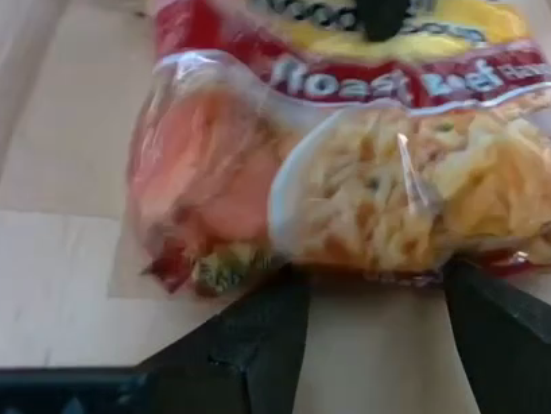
[request] Which one is farther, camera-wise: the spot at <198, 119> or the spot at <39, 97>? Tell me briefly.
[reply] The spot at <39, 97>, by depth.
[request] Checking: how far is the spot at <256, 255> from the spot at <166, 277>? Tell me briefly.
[reply] Close to 2.1 cm.
[request] Does the gap between the lens and the spot at <256, 255> exceed 5 cm?
[reply] Yes
[request] Find the depth of the spot at <526, 49>. Answer in a sentence.
[reply] I'd estimate 10.5 cm.
